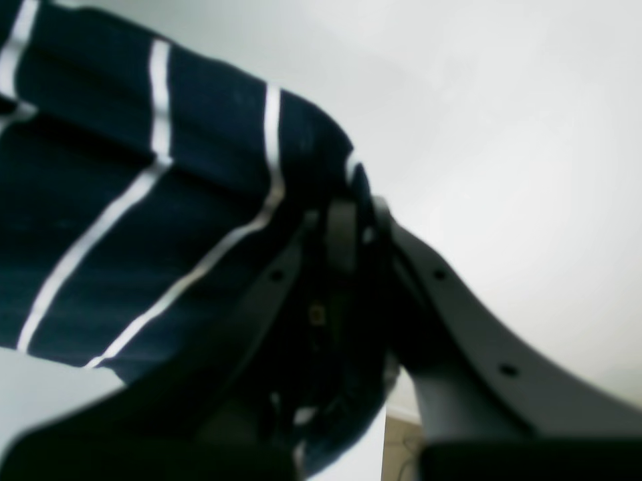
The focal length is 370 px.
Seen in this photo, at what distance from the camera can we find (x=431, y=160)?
390 mm

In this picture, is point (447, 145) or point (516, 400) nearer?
point (516, 400)

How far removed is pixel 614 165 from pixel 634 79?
0.309ft

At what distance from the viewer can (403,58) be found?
1.072ft

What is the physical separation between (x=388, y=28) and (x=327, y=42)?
5.5 centimetres

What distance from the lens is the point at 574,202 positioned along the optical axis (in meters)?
0.402

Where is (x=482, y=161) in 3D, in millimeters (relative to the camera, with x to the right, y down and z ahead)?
(176, -86, 382)

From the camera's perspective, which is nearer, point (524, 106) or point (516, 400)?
point (516, 400)

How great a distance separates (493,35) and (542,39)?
4.3cm

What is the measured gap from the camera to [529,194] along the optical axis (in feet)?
1.322

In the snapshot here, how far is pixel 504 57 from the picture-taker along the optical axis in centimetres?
30.6

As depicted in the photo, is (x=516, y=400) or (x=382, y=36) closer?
(x=516, y=400)

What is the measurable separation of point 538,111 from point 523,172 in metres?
0.073

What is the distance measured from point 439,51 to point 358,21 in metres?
0.076

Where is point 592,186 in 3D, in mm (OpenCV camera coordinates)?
(307, -61, 384)

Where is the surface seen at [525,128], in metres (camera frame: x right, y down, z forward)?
(0.206, -0.113, 0.349)

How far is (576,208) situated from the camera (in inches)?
16.04

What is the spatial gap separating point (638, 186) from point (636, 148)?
0.175 feet

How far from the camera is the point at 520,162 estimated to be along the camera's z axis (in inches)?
14.83

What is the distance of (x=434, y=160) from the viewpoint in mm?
390

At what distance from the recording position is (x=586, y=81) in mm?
311
